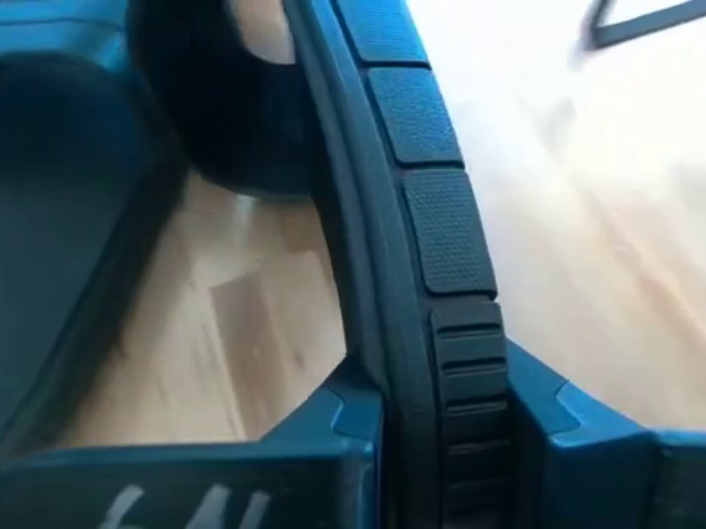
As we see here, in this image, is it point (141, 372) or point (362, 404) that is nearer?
point (362, 404)

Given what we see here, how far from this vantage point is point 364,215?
7.6 cm

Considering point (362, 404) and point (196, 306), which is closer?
point (362, 404)

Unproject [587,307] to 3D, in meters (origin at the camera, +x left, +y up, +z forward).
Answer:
(-0.087, -0.016, 0.170)

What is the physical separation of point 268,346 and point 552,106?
16.6 centimetres

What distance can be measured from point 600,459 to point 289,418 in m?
0.038

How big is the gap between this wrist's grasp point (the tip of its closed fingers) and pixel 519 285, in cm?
8.4

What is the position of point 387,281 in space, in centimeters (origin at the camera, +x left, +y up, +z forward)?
(-0.5, -0.3, 7.2)

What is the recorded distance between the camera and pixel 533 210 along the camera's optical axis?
19.1 cm

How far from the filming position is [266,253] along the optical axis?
196mm

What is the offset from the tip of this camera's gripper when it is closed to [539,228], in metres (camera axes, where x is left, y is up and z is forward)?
(-0.057, 0.033, 0.079)

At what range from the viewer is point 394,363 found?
70mm

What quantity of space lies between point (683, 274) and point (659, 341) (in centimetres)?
3.1

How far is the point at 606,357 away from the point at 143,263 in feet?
0.578

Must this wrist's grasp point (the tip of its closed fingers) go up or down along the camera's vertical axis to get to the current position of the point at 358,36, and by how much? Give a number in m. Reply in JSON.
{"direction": "up", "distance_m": 0.058}

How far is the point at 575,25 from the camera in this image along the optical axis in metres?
0.238

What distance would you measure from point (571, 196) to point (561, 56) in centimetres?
8.4

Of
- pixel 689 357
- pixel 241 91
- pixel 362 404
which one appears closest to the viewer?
pixel 362 404

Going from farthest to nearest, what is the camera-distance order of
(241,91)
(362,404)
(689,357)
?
1. (241,91)
2. (689,357)
3. (362,404)

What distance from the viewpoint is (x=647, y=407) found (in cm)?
15.2

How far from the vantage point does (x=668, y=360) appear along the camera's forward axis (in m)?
0.158

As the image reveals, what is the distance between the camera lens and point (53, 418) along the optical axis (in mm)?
151

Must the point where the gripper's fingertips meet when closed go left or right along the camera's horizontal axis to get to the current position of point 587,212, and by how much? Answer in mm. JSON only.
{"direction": "right", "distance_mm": 78}

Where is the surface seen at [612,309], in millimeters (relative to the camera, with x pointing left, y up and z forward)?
(-96, -17, 169)

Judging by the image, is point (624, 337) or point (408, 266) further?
point (624, 337)

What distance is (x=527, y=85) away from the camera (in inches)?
8.75
